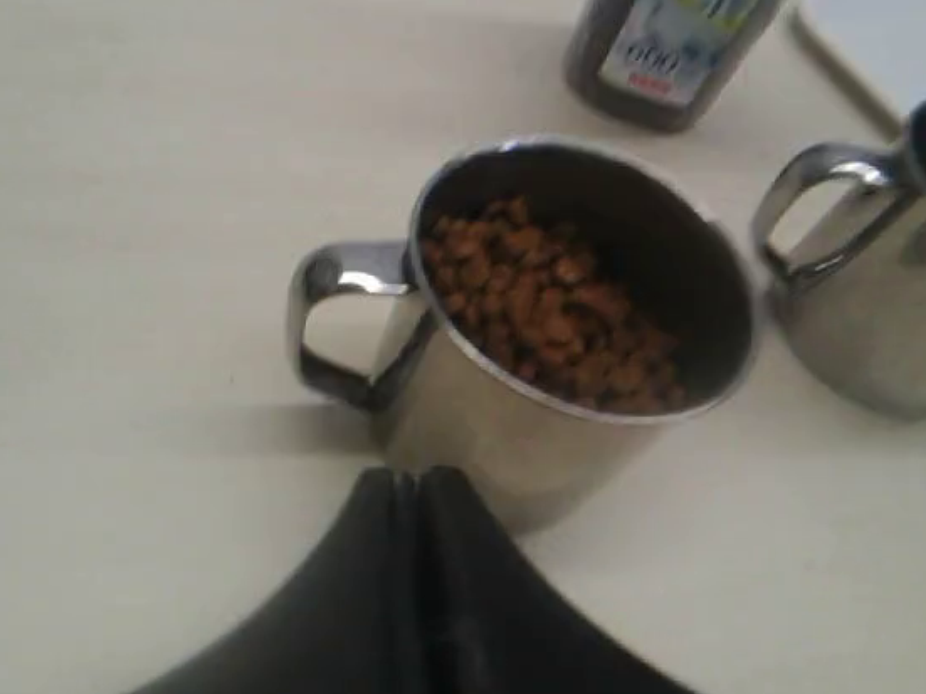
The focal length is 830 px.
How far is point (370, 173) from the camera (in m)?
0.294
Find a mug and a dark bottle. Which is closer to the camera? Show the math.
Mug: pixel (442, 404), depth ≈ 18.7 cm
Dark bottle: pixel (657, 46), depth ≈ 30.9 cm
Depths: 18.7 < 30.9
Closer to the camera: mug
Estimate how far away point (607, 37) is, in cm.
32.0
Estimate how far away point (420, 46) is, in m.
0.341
